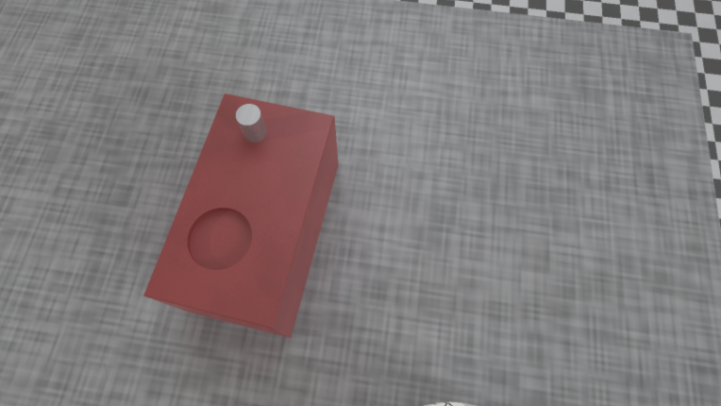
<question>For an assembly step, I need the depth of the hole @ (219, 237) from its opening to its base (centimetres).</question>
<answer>roughly 0.4 centimetres</answer>
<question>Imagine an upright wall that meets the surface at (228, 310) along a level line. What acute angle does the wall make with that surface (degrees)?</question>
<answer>roughly 90°</answer>
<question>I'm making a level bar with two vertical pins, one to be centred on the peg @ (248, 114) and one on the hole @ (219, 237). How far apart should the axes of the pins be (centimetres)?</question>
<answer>roughly 6.0 centimetres</answer>
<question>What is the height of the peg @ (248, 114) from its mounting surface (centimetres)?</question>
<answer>roughly 1.8 centimetres</answer>
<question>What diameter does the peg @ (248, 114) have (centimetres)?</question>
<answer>roughly 1.2 centimetres</answer>
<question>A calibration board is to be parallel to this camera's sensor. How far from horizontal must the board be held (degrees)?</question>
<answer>roughly 20°</answer>
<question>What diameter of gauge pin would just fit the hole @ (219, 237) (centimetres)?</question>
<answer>roughly 3.2 centimetres</answer>
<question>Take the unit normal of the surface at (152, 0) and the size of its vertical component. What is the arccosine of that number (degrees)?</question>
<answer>roughly 0°</answer>
